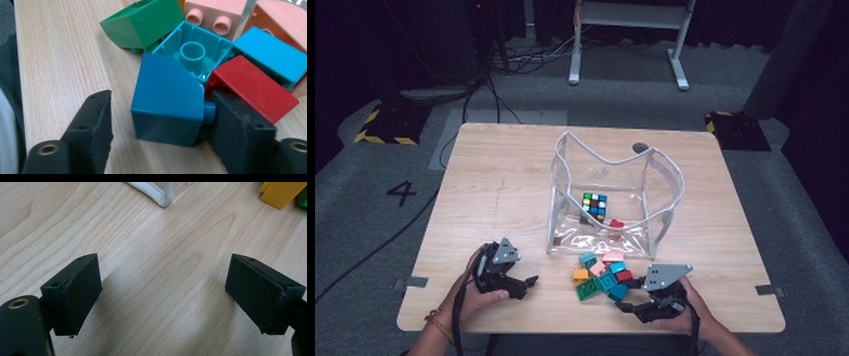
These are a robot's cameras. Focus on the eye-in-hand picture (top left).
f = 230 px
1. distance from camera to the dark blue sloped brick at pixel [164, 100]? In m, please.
It's about 0.083 m away.
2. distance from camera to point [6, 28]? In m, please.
It's about 0.903 m away.
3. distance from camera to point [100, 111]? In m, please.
It's about 0.078 m away.
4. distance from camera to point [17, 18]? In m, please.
It's about 0.170 m away.
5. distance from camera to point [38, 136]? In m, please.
It's about 0.117 m away.
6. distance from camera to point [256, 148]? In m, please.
It's about 0.067 m away.
